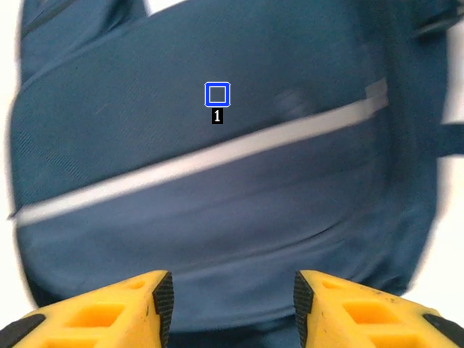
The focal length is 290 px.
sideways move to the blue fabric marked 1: 0.9 cm to the left
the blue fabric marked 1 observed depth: 18.4 cm
